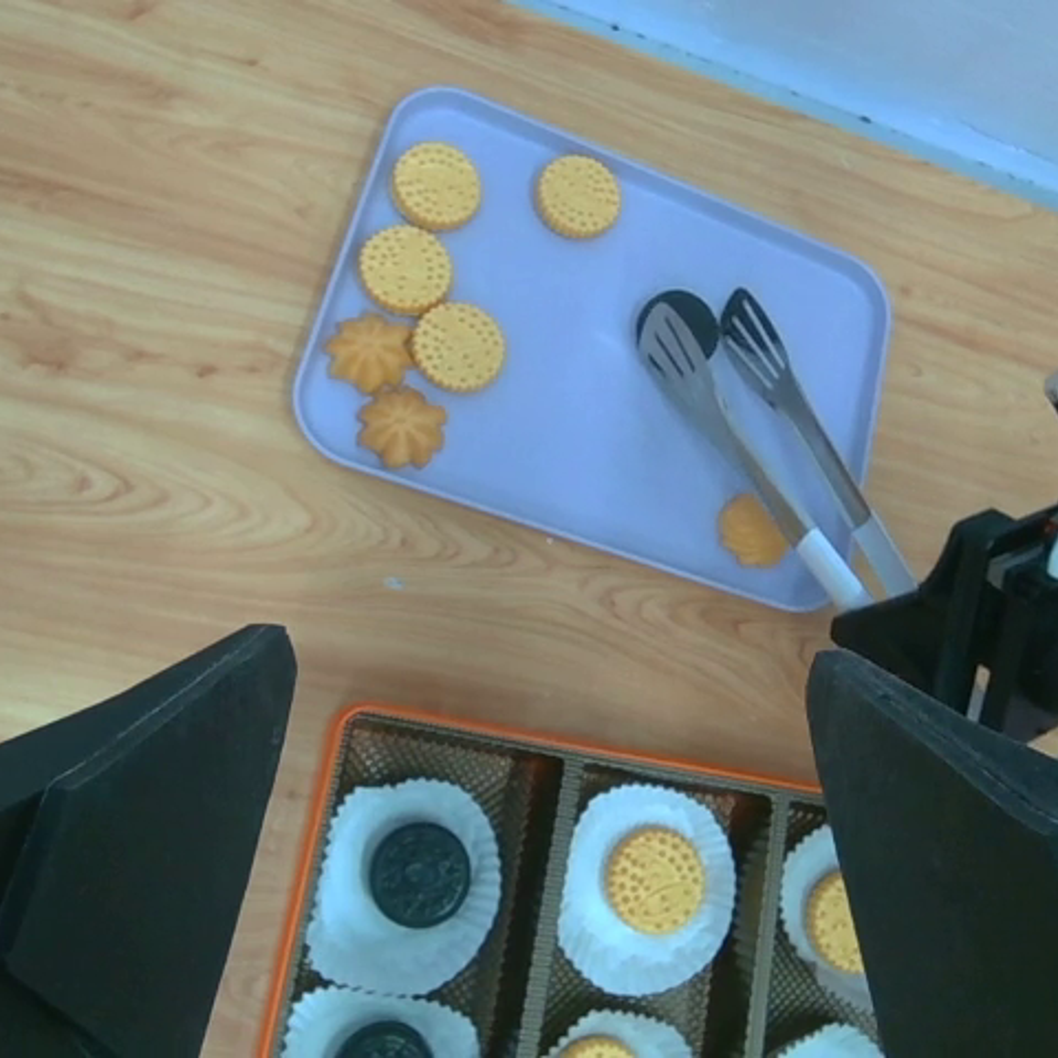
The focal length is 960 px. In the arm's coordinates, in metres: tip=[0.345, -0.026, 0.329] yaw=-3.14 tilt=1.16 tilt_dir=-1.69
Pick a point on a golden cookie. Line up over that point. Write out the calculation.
Golden cookie: pixel (406, 270)
Going straight down, the gripper lands at: (368, 749)
Error right in the image ≈ 0.001 m
Error up in the image ≈ 0.238 m
Image right, in the arm's axes = (cos(yaw), sin(yaw)) = (cos(-3.14), sin(-3.14)) = (-1.000, -0.002)
Image up, in the arm's axes = (-sin(yaw), cos(yaw)) = (0.002, -1.000)
Move = error right · image right + error up · image up = 0.001 · (-1.000, -0.002) + 0.238 · (0.002, -1.000) = (-0.001, -0.238) m
Goal = tip + move = (0.345, -0.026) + (-0.001, -0.238) = (0.344, -0.264) m
Length of the move = √((-0.001)² + (-0.238)²) = 0.238 m
Lined up before the move (within 0.02 m)? 0.238 ≥ 0.02, so no
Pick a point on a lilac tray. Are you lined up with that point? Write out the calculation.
Lilac tray: pixel (576, 457)
Going straight down, the gripper lands at: (368, 749)
Error right in the image ≈ 0.097 m
Error up in the image ≈ 0.154 m
Image right, in the arm's axes = (cos(yaw), sin(yaw)) = (cos(-3.14), sin(-3.14)) = (-1.000, -0.002)
Image up, in the arm's axes = (-sin(yaw), cos(yaw)) = (0.002, -1.000)
Move = error right · image right + error up · image up = 0.097 · (-1.000, -0.002) + 0.154 · (0.002, -1.000) = (-0.097, -0.154) m
Goal = tip + move = (0.345, -0.026) + (-0.097, -0.154) = (0.248, -0.180) m
Length of the move = √((-0.097)² + (-0.154)²) = 0.182 m
Lined up (within 0.02 m)? 0.182 ≥ 0.02, so no
